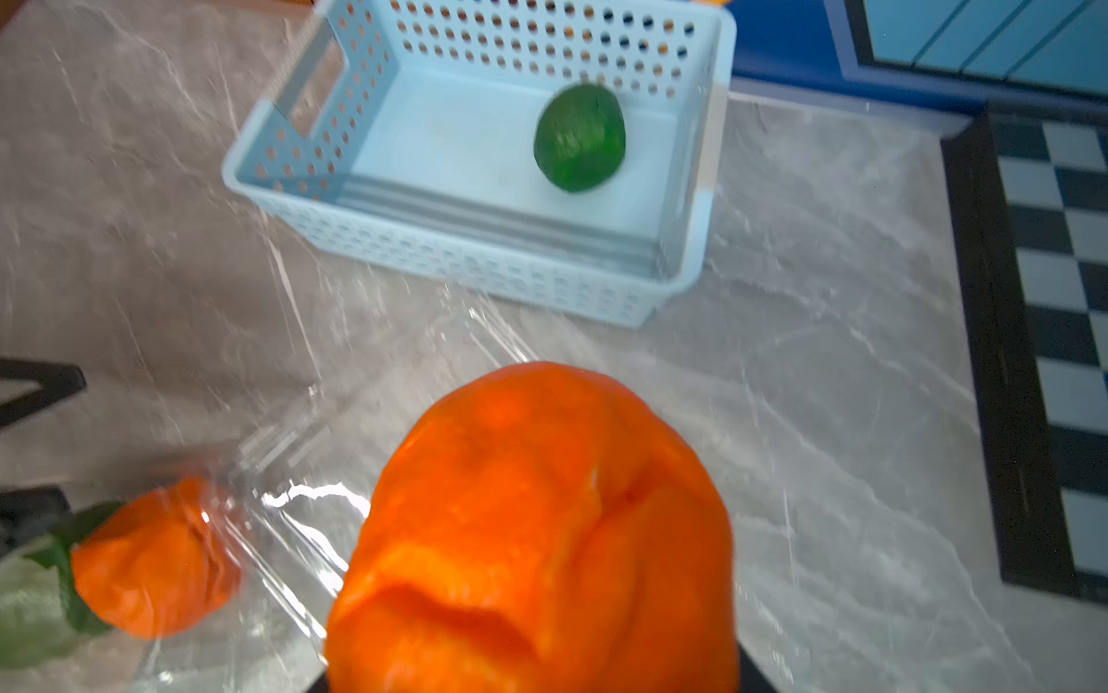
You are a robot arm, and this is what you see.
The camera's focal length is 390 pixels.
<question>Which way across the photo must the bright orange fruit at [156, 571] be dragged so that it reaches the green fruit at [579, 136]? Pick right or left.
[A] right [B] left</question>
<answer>[A] right</answer>
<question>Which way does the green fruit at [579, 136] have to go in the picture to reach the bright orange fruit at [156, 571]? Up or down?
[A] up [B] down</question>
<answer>[B] down</answer>
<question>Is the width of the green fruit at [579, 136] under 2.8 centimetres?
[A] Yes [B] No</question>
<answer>[B] No</answer>
